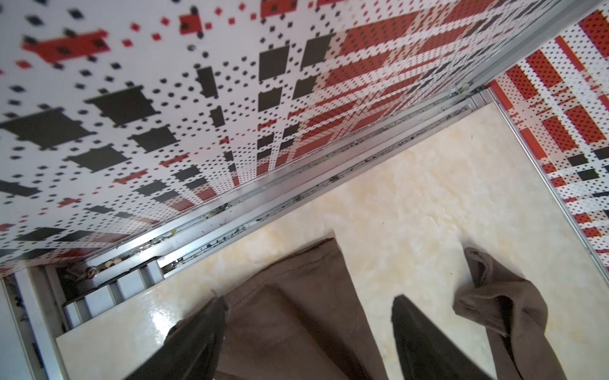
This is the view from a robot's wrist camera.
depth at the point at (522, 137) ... 45.2 centimeters
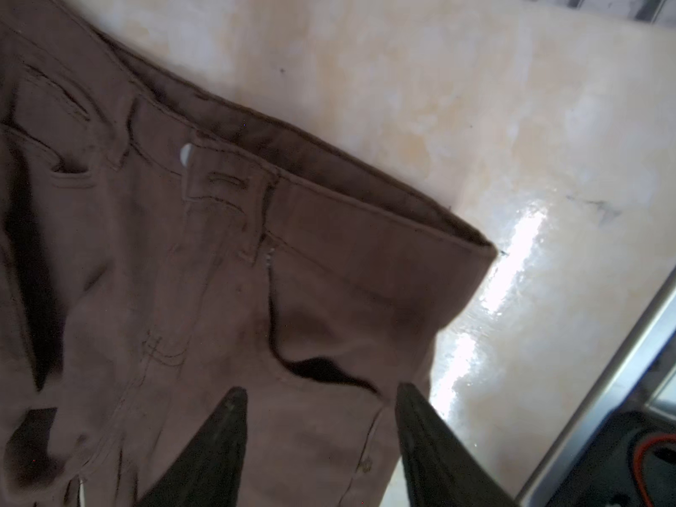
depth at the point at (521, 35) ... 13.5 centimeters
